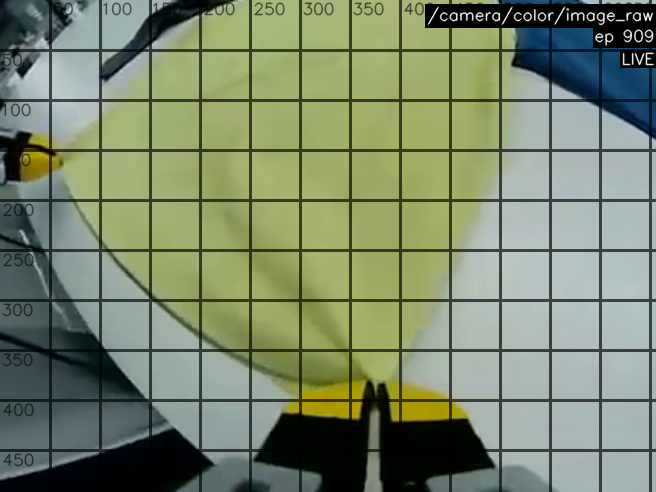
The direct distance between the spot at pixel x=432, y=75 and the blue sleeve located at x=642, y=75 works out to 16.4 cm.
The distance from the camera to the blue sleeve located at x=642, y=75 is 14.2 cm.
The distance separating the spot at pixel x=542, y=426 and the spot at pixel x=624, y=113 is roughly 18.6 cm.
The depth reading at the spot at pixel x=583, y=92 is 15.4 cm.
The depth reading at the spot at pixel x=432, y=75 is 18.9 cm.
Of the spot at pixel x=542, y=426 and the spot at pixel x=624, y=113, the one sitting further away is the spot at pixel x=624, y=113.
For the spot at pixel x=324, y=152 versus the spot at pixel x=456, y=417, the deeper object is the spot at pixel x=324, y=152.
